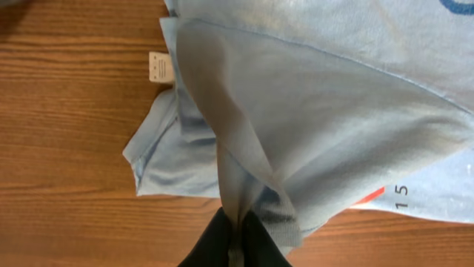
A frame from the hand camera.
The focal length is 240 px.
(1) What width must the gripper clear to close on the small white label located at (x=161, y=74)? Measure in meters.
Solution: Roughly 0.020 meters
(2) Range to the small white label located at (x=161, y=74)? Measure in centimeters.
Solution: Roughly 21.9 centimeters
